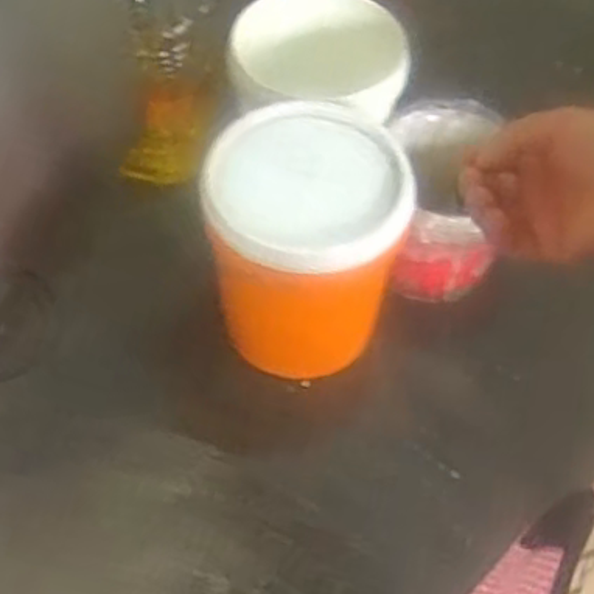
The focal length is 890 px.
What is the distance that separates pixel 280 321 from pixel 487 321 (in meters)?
0.372

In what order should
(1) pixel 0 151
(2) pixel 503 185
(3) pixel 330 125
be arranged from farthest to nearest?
1. (1) pixel 0 151
2. (3) pixel 330 125
3. (2) pixel 503 185

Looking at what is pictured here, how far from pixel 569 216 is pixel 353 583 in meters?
0.968

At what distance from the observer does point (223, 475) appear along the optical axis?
140.7 cm

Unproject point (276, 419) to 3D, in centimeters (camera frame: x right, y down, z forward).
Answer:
(-3.6, 20.9, 156.4)

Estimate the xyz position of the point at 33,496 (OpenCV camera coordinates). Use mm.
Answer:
(-395, 297, 1365)

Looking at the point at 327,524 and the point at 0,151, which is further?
the point at 0,151

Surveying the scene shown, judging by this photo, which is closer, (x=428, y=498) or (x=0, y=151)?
(x=428, y=498)

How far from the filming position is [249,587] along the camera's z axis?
4.303 feet

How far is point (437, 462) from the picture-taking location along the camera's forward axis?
4.677 feet

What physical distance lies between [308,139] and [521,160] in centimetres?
89.2

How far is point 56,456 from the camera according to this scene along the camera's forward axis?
4.627 feet

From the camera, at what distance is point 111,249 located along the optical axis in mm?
1868

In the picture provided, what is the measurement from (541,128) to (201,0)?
1.192 metres

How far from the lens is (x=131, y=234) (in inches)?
72.49

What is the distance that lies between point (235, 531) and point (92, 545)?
0.208m

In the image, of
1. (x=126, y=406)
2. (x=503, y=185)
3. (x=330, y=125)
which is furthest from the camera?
(x=126, y=406)

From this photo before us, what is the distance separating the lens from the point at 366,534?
1.366 metres

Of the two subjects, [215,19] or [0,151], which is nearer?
[215,19]

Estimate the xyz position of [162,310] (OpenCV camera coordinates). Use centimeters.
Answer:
(-25.4, 2.3, 169.5)

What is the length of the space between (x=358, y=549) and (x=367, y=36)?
3.015 feet

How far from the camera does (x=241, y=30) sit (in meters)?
1.601

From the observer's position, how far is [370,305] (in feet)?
4.769
